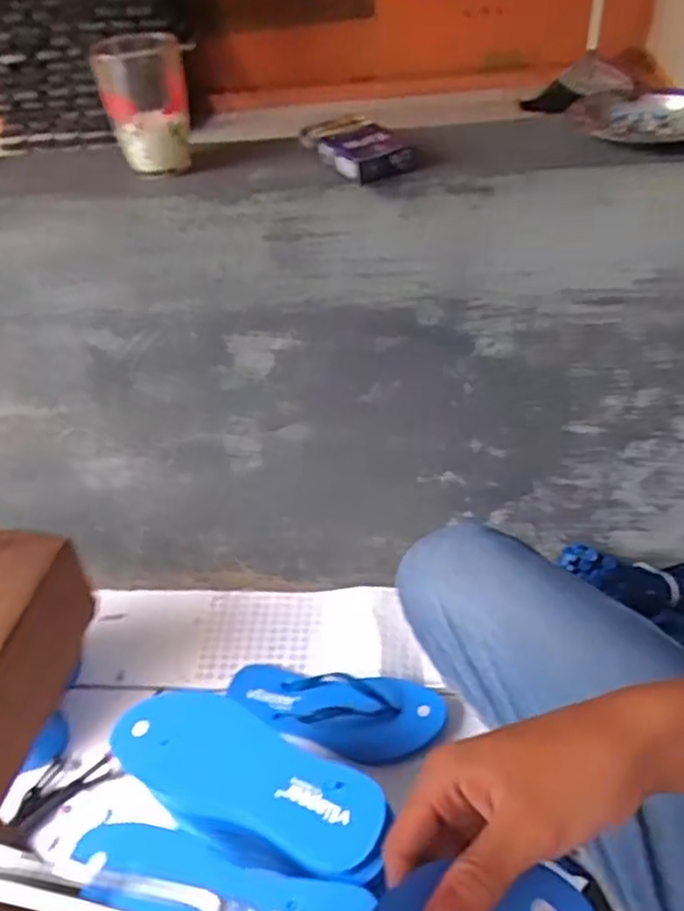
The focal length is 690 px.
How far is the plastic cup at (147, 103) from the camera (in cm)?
57.8
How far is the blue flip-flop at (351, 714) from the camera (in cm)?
76.1
